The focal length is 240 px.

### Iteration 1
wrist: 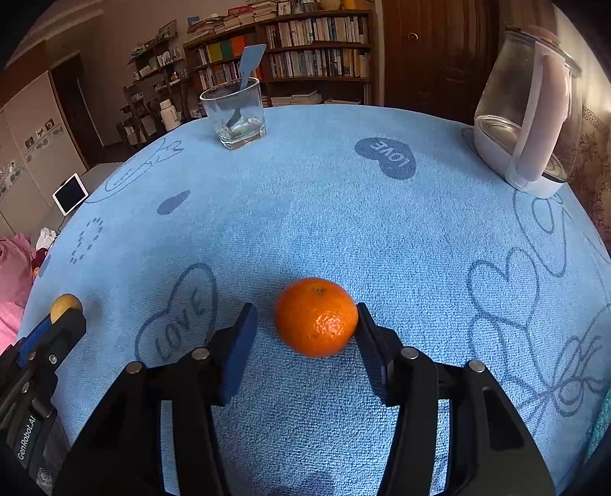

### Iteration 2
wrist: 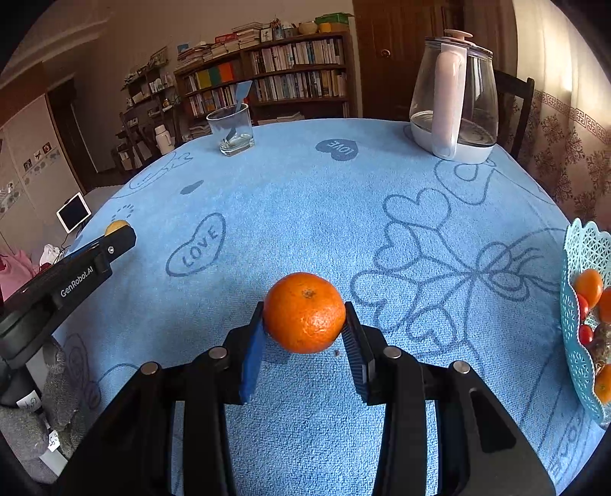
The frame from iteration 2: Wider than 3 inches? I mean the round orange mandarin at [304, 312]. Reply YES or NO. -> NO
